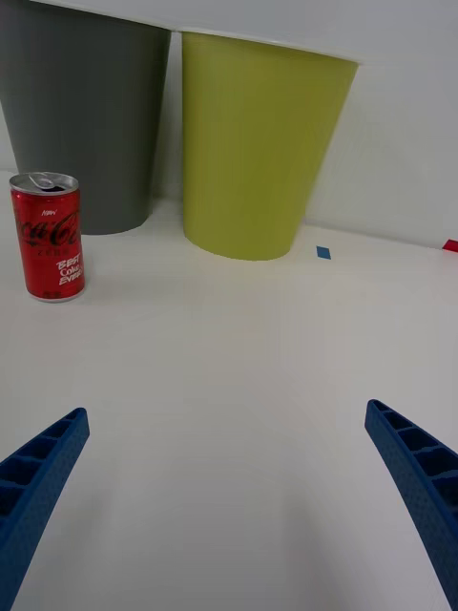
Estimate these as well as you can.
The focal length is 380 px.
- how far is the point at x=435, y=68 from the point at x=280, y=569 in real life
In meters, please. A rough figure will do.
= 0.59
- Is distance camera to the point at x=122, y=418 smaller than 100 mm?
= No
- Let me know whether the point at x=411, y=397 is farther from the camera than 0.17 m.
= Yes
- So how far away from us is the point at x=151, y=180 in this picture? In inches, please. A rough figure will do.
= 20
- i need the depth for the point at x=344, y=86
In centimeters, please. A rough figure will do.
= 39
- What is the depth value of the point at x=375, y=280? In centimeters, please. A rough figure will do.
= 49
